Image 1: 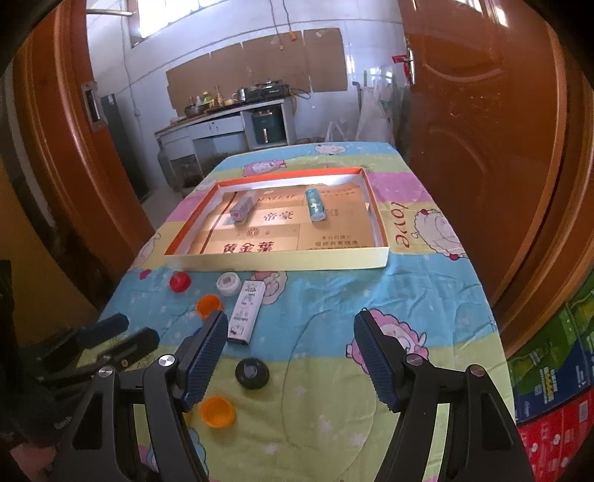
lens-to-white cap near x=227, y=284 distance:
26 cm.
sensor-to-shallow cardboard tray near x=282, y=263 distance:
27 cm.
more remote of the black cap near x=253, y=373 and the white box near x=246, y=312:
The white box.
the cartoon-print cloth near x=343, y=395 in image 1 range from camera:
16 cm.
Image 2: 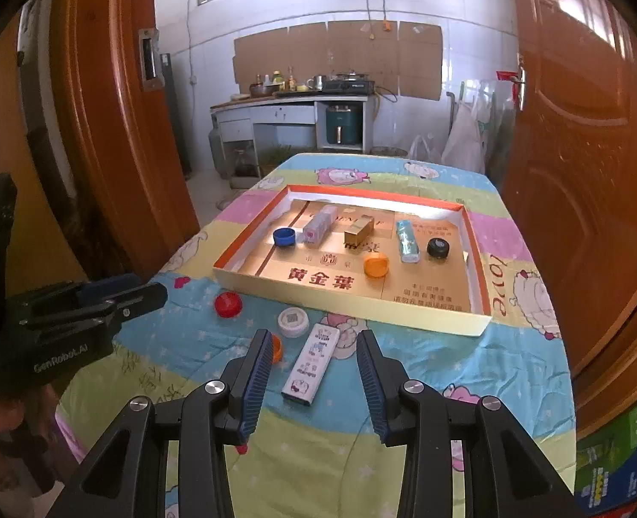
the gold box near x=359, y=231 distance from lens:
33 cm.
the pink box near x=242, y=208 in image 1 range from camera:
37 cm.
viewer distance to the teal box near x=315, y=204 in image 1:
34 cm.
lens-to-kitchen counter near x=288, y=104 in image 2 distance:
158 cm.
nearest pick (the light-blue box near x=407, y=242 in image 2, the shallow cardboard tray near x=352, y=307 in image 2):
The shallow cardboard tray.
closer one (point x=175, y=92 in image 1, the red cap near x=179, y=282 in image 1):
The red cap near x=179, y=282 in image 1.
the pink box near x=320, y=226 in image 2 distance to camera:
35 cm.
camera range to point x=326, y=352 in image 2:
22 cm.
